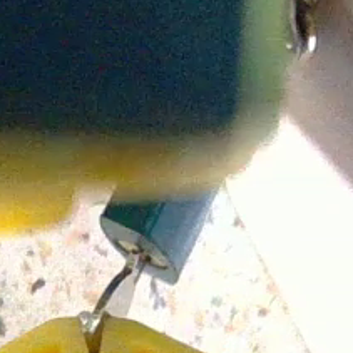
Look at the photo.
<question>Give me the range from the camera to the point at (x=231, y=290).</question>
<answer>Maybe 15.4 cm.</answer>
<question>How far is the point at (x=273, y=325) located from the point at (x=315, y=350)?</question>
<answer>~1.0 cm</answer>
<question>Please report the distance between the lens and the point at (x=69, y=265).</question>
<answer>That's 14.5 cm.</answer>
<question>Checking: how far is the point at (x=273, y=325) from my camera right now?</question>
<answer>Maybe 15.4 cm.</answer>
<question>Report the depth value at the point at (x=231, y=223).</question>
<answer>Roughly 15.9 cm.</answer>
